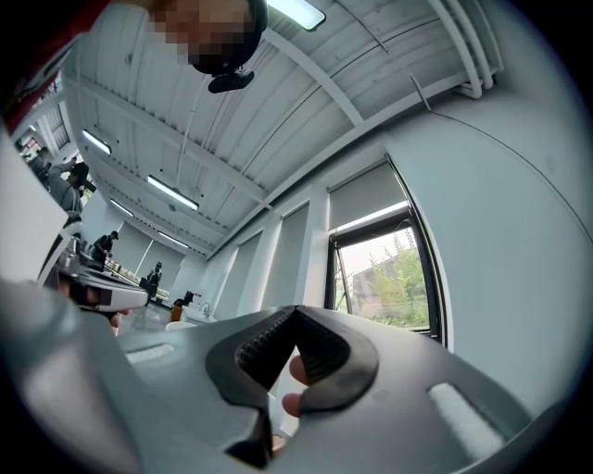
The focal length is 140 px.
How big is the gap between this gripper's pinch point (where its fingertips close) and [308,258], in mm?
903

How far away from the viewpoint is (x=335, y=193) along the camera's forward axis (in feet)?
4.96

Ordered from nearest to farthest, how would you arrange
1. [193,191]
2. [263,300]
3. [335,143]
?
[335,143] → [263,300] → [193,191]

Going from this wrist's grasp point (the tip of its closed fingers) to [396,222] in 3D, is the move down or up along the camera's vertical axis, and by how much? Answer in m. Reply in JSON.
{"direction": "up", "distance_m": 0.161}

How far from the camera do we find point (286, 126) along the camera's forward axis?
1339 millimetres

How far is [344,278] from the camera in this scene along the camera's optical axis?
1.20 metres

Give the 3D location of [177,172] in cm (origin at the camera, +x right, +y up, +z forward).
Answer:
(-208.5, 115.2, 192.6)

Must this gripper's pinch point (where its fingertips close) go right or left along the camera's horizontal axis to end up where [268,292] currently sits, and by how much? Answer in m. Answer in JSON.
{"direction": "left", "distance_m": 0.309}

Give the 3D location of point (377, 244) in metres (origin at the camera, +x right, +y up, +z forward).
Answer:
(0.686, -0.060, 1.081)

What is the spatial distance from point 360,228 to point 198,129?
2.35 meters

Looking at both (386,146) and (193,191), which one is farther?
(193,191)

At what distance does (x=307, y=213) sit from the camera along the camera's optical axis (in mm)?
1746

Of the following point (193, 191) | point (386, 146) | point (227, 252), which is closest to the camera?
point (386, 146)

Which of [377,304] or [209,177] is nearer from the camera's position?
[377,304]

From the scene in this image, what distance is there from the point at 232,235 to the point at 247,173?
1.85 meters

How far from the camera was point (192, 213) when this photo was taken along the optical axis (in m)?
3.08

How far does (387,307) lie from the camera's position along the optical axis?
918 mm

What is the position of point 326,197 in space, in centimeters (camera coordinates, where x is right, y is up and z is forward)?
(34.4, 44.5, 150.9)

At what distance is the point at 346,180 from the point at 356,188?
7.90 inches

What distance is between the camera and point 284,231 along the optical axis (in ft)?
6.39

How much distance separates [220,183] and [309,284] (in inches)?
90.51

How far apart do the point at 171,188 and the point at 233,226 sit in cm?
163.0

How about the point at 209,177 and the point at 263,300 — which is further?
the point at 209,177

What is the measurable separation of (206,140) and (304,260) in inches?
83.05

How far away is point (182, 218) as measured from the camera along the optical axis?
3395 millimetres

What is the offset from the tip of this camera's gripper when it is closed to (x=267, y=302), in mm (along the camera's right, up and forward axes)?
(-309, -670, 1373)

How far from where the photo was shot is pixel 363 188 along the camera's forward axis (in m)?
1.21
